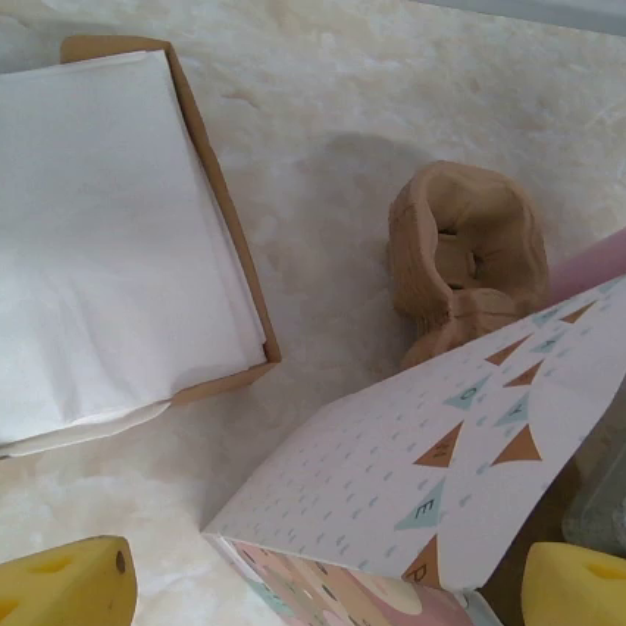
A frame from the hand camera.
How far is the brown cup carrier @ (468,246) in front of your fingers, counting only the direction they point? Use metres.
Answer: Approximately 0.348 m.
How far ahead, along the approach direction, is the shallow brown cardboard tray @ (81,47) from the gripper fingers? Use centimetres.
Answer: Approximately 30.6 cm.
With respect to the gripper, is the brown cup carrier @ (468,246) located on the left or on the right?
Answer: Confirmed: right.
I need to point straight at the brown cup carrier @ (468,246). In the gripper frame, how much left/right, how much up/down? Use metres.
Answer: Aligning the claw with the brown cup carrier @ (468,246) in gripper coordinates takes 0.101 m to the right and 0.040 m down.
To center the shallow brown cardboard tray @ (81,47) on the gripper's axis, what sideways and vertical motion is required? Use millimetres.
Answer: Go 144 mm to the left and 88 mm up.
